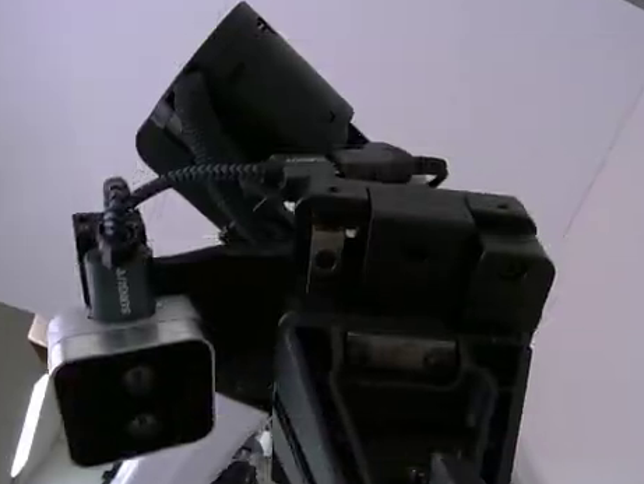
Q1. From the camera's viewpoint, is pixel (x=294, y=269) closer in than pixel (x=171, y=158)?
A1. Yes

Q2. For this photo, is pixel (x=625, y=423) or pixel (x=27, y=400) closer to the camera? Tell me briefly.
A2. Between pixel (x=625, y=423) and pixel (x=27, y=400), the lens is nearest to pixel (x=625, y=423).

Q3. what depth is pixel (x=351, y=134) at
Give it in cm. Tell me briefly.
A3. The distance from the camera to pixel (x=351, y=134) is 22.1 centimeters.

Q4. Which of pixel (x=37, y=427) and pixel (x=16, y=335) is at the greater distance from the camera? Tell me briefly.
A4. For pixel (x=37, y=427) versus pixel (x=16, y=335), the deeper object is pixel (x=37, y=427).

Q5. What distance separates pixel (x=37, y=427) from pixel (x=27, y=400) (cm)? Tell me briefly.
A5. Measured point to point, pixel (x=37, y=427) and pixel (x=27, y=400) are 49.7 centimeters apart.

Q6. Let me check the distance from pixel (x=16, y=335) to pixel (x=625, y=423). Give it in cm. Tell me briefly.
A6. Pixel (x=625, y=423) lies at a distance from pixel (x=16, y=335) of about 420.1 centimeters.

